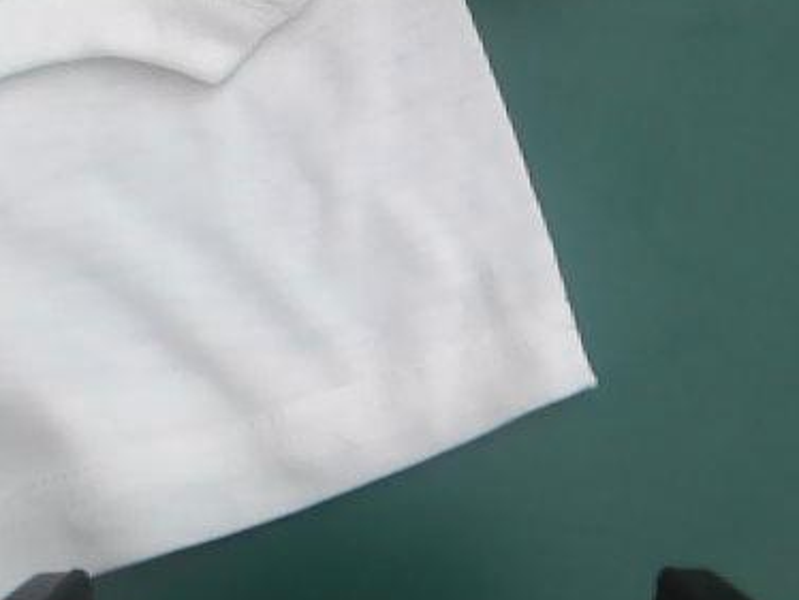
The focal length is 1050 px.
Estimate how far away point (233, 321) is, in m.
0.24
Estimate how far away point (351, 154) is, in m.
0.25
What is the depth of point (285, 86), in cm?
25.1
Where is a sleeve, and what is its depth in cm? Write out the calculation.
Pixel: (146, 334)
Edge pixels: (25, 80), (173, 549)
Size in the image = sqrt((173 - 25)**2 + (549 - 80)**2) = 492 px
True size ~ 11.3 cm
Depth = focal length * true size / size in the image = 1050 * 11.3 / 492 = 24.1 cm
